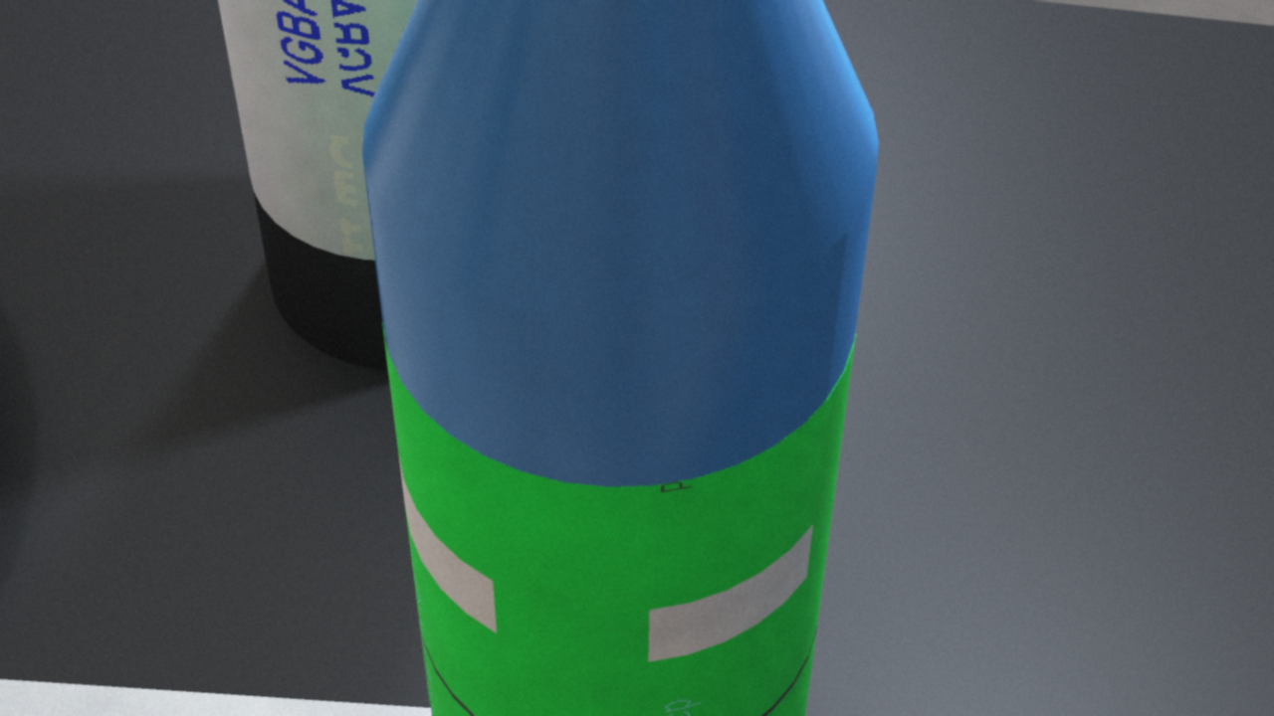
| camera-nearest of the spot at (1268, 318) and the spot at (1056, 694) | the spot at (1056, 694) |
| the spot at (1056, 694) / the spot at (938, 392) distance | 9.2 centimeters |
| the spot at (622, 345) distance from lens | 27.5 centimeters |
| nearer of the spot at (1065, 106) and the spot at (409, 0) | the spot at (409, 0) |
